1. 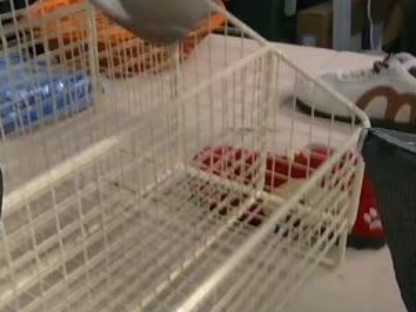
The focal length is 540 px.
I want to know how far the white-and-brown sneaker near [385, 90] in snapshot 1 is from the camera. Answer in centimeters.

56.2 cm

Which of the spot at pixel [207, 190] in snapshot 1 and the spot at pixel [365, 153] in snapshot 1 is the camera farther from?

the spot at pixel [207, 190] in snapshot 1

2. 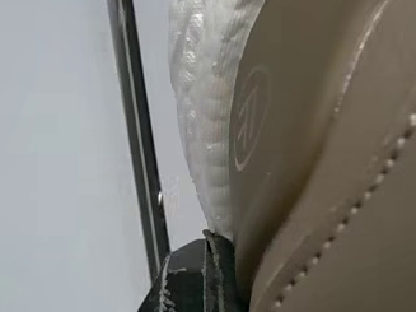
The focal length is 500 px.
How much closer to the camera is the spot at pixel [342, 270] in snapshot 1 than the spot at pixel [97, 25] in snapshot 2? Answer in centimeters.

27.8 cm

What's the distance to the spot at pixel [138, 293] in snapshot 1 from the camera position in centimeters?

35.6 cm

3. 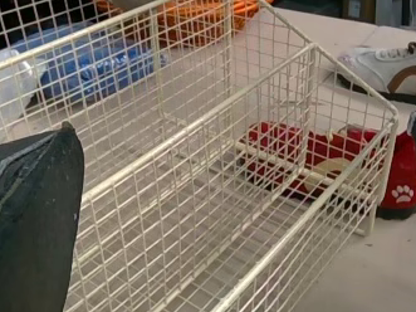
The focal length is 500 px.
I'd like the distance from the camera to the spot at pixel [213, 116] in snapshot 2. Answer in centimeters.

9.4 cm

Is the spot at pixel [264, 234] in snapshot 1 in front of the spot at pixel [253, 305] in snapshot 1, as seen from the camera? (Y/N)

Y

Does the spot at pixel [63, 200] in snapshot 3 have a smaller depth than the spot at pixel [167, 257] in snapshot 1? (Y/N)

Y

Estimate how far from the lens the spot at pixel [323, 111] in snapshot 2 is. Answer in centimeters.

6.2 cm

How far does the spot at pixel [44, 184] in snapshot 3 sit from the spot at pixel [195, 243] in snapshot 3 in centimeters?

31.9 cm

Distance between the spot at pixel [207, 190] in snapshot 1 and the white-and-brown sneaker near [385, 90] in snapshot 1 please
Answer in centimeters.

23.1 cm

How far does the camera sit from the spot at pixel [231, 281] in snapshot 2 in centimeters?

7.0 cm

